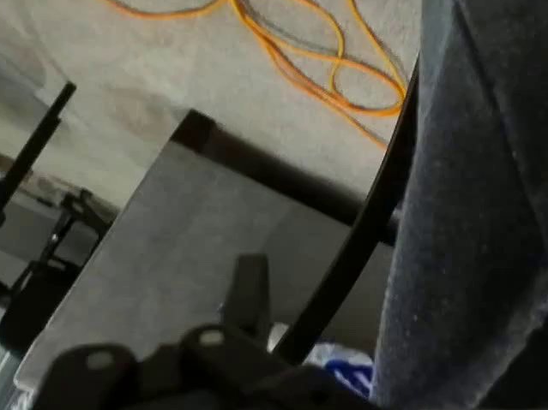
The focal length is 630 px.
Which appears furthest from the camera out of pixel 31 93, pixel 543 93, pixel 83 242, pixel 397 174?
pixel 83 242

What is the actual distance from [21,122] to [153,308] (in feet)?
5.159

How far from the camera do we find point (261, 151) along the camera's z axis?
182.3 centimetres

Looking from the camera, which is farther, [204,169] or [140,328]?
[204,169]

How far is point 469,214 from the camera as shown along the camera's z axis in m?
0.209

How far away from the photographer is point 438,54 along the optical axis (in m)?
0.254

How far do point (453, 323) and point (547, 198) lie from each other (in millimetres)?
52

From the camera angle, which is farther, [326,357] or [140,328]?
[326,357]

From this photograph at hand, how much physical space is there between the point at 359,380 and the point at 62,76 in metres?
1.257

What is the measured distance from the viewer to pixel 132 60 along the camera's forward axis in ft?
5.322

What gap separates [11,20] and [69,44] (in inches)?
6.40

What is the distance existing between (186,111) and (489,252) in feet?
5.368

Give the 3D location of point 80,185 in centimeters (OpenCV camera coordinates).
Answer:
(-102.4, -10.3, 345.5)

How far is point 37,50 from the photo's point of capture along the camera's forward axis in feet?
6.074

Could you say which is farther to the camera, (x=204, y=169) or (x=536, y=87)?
(x=204, y=169)

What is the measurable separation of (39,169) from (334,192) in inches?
85.47

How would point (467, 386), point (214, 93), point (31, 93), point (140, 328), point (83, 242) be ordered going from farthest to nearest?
1. point (83, 242)
2. point (31, 93)
3. point (214, 93)
4. point (140, 328)
5. point (467, 386)

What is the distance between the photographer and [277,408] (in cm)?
8.9

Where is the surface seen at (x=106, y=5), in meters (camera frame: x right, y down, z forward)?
(-0.358, -0.432, 1.408)

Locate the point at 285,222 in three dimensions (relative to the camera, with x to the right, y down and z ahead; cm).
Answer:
(3.2, 4.6, 167.1)

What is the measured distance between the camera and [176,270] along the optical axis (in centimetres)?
153.3

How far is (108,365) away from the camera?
4.19 inches

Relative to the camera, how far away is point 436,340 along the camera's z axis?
7.80 inches
